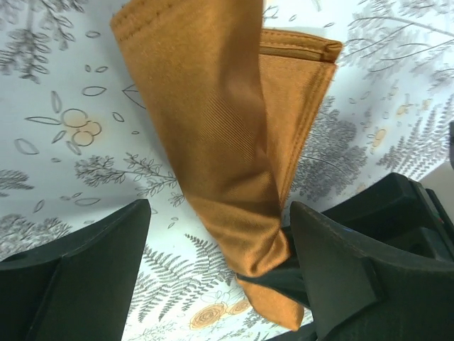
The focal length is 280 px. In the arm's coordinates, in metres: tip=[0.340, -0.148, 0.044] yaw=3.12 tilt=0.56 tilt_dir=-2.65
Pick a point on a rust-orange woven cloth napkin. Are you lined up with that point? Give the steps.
Rust-orange woven cloth napkin: at (232, 90)
Going straight down, the gripper lands at: (218, 206)
Offset right in the picture ≈ 0.003 m
Offset up in the picture ≈ 0.065 m
Picture right, in the arm's axes = (cos(yaw), sin(yaw)) = (cos(3.12), sin(3.12)) = (-1.000, 0.022)
Picture up, in the arm's axes = (-sin(yaw), cos(yaw)) = (-0.022, -1.000)
Move = offset right × picture right + offset up × picture up = 0.003 × (-1.000, 0.022) + 0.065 × (-0.022, -1.000) = (-0.004, -0.065) m
Target = tip + move = (0.340, -0.148) + (-0.004, -0.065) = (0.336, -0.213) m
Distance to move = √((-0.004)² + (-0.065)²) = 0.065 m
Lined up (within 0.02 m)? 0.065 ≥ 0.02, so no
